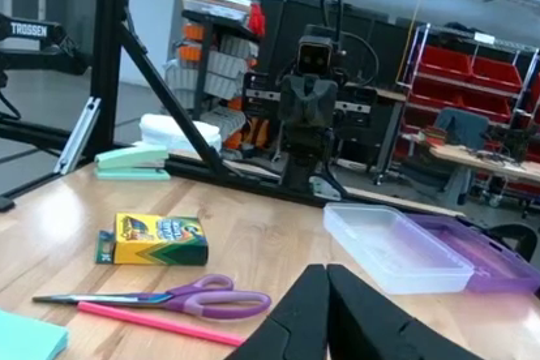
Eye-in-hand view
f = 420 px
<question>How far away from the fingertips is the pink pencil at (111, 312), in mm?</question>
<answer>roughly 306 mm</answer>
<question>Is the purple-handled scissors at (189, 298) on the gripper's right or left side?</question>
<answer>Pretty sure it's left.</answer>
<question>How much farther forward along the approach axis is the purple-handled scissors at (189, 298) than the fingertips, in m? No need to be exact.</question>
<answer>I'd say 0.25 m.</answer>
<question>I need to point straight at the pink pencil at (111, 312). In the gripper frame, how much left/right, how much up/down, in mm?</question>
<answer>The in-plane displacement from the gripper axis to the pink pencil at (111, 312) amounts to 158 mm to the left and 155 mm down.</answer>
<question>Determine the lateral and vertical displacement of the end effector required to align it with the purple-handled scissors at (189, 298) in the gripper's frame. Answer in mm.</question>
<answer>You'd move 98 mm to the left and 163 mm down.</answer>
